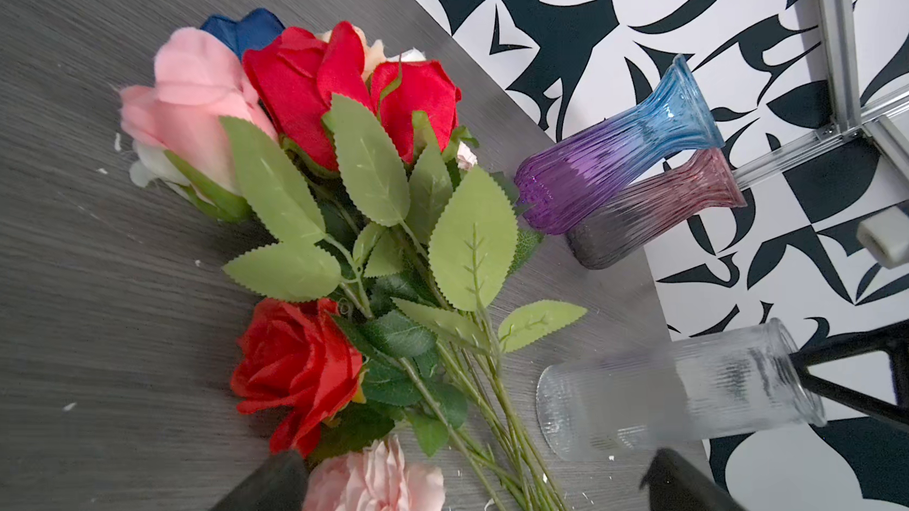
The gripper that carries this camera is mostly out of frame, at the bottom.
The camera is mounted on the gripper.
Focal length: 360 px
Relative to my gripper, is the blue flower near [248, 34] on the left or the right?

left

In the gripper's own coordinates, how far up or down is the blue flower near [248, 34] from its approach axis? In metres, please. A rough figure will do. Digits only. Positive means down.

-0.10

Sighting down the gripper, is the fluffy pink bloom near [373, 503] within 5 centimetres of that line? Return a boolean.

False

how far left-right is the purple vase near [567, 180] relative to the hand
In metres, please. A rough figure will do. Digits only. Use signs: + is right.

+0.12

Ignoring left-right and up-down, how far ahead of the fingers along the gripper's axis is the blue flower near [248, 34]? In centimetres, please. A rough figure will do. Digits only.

12

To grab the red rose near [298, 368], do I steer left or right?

left

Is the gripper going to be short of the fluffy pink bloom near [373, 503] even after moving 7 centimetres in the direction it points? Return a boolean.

False

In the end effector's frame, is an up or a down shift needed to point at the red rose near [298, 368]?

down

